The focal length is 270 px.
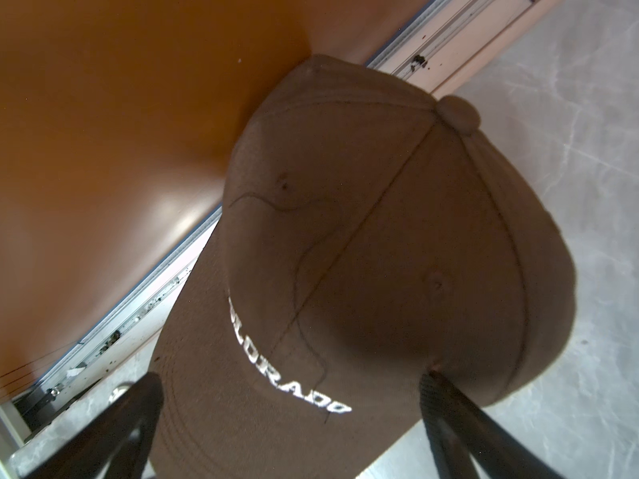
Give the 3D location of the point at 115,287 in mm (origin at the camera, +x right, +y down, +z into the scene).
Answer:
(-162, 36, 198)

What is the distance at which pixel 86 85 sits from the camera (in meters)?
0.06

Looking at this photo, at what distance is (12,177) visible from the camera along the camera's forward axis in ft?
0.23

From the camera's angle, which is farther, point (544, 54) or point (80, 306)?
point (80, 306)

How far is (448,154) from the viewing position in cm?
9.3

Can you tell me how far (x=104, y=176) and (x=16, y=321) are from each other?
0.12 metres

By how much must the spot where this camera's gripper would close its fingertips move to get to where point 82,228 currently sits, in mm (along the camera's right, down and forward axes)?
(-97, -53, 15)

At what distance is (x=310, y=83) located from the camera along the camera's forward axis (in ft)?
0.34

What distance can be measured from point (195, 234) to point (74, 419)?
0.17 meters

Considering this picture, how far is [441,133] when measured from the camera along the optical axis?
0.09 meters

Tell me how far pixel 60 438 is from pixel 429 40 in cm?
39.3

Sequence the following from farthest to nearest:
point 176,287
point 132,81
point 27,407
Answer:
point 27,407, point 176,287, point 132,81

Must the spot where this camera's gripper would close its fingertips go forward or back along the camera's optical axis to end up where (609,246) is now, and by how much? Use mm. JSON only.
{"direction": "forward", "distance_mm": 49}

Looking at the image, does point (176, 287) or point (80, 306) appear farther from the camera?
point (176, 287)

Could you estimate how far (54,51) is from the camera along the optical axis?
5.3cm

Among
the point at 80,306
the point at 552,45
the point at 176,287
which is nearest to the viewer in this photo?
the point at 552,45

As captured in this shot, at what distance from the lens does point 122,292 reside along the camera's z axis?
21.6 centimetres

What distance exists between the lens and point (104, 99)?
6.9cm

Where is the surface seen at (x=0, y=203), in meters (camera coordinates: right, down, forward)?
(-0.100, -0.011, 0.074)

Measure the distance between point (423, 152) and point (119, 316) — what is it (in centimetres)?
28.6

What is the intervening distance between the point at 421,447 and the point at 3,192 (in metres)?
0.22

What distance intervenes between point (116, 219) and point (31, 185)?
4.7cm

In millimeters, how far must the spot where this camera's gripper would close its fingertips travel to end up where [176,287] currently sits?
182

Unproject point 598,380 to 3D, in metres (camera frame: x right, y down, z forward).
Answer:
(0.140, 0.067, 0.153)

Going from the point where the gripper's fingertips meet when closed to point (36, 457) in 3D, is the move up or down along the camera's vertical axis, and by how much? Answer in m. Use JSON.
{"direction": "down", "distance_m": 0.129}

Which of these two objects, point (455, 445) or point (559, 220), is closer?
point (455, 445)

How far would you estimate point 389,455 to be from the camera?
6.78 inches
